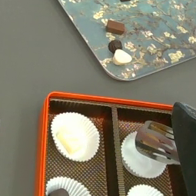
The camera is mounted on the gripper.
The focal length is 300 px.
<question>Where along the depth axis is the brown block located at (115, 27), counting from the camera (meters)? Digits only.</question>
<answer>0.61</answer>
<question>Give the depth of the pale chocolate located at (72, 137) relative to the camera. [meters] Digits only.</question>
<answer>0.44</answer>
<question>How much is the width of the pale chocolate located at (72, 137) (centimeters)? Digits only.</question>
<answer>4</answer>
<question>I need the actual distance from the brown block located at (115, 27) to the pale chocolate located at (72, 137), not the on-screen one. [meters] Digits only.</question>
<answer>0.26</answer>
